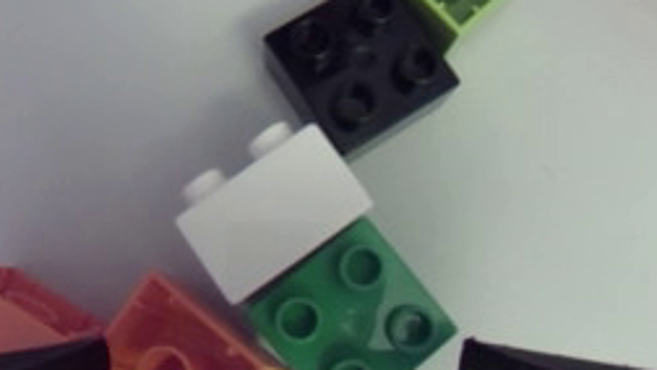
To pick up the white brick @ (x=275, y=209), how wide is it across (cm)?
Something like 1.9 centimeters.
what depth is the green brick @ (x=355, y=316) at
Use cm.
11.5 centimeters or so.
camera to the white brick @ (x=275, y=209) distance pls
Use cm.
10.7 centimeters.
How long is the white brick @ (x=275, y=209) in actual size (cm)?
Roughly 3.1 centimeters at its longest.
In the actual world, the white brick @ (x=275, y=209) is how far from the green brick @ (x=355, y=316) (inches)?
roughly 1.1 inches
